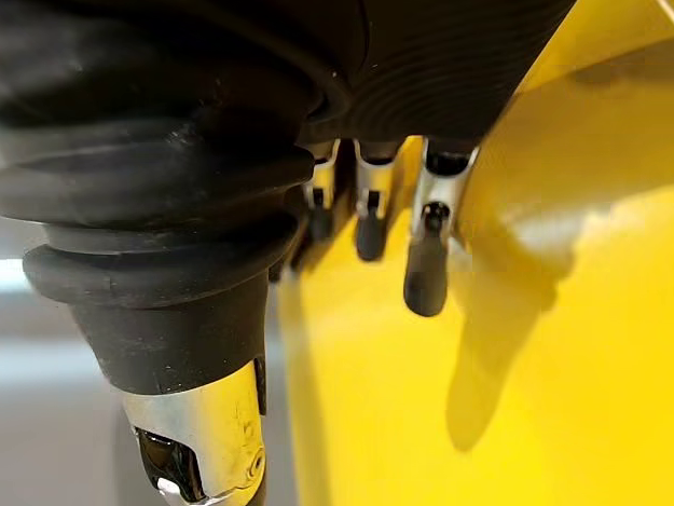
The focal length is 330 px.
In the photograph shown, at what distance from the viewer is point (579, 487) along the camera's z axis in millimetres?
134

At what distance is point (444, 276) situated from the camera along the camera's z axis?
12.4 centimetres

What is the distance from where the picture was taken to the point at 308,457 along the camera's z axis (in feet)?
0.47

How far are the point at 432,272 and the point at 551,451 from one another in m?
0.10

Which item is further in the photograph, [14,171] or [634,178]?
[634,178]

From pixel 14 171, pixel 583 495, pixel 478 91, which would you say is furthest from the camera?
pixel 583 495

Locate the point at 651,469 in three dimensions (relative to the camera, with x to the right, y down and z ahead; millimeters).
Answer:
(119, 82, 121)

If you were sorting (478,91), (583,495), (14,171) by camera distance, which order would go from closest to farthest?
(14,171) → (478,91) → (583,495)

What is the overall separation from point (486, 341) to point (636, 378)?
6.0 centimetres

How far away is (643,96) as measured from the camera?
151 millimetres

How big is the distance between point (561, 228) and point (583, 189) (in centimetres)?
2.0

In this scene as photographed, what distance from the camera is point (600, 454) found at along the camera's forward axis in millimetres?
135

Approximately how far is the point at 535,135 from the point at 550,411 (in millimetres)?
139

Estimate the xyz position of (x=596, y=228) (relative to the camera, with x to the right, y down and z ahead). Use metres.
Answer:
(0.120, -0.011, 0.156)

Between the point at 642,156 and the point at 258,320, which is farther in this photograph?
the point at 642,156

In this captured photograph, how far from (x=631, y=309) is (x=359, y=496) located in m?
0.14

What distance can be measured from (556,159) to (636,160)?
0.03m

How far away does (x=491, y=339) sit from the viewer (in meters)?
0.17

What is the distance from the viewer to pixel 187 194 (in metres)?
0.04

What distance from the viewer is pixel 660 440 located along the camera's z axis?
0.401 ft

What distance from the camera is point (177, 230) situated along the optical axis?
52mm

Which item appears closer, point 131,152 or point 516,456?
point 131,152

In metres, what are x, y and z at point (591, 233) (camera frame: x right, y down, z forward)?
(0.118, -0.009, 0.157)
